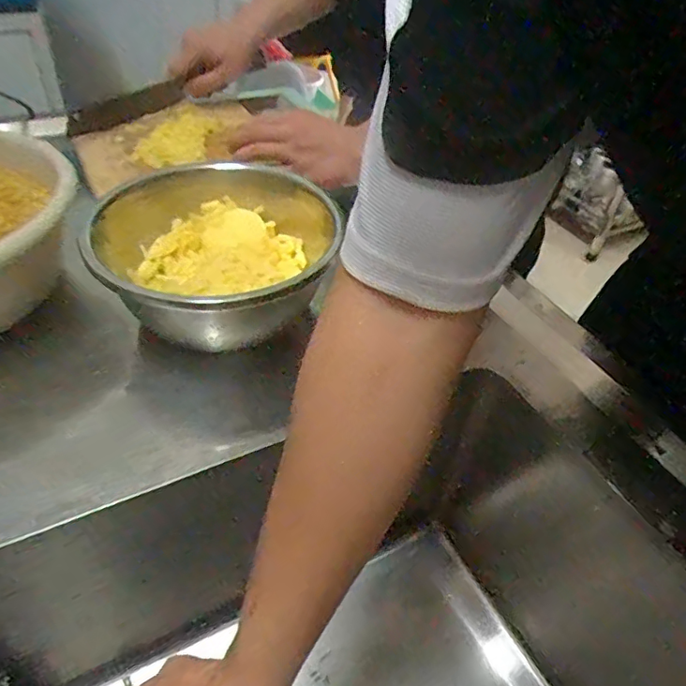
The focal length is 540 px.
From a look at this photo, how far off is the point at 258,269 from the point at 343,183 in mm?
181

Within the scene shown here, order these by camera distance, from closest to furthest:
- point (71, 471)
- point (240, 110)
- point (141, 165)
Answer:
1. point (71, 471)
2. point (141, 165)
3. point (240, 110)

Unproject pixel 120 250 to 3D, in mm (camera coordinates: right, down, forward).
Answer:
(-216, -90, 528)

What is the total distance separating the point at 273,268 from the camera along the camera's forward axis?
521 millimetres

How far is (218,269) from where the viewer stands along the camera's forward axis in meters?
0.487

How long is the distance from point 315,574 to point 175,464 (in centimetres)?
14.0

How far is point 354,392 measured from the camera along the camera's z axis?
0.283m

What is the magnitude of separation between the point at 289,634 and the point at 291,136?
0.501 meters

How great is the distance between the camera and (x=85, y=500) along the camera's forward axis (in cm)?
36.3

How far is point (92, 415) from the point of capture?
0.413 metres

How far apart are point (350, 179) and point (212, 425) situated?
336 millimetres

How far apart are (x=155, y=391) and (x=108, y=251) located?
0.168 metres

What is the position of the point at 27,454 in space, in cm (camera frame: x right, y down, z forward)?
(-22.6, 8.0, 38.8)

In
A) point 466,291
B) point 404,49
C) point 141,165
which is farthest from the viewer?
point 141,165

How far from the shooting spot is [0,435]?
1.321 feet

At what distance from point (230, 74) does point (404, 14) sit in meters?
0.636

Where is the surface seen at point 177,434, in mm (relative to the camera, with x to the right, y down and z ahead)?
(-125, 69, 409)

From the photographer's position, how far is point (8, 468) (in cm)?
37.9

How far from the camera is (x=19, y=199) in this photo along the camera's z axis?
499 millimetres

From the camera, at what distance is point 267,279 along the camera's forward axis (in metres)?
0.494

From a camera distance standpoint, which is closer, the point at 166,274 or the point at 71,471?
the point at 71,471

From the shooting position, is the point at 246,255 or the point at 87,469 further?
the point at 246,255

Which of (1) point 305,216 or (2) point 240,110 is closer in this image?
(1) point 305,216
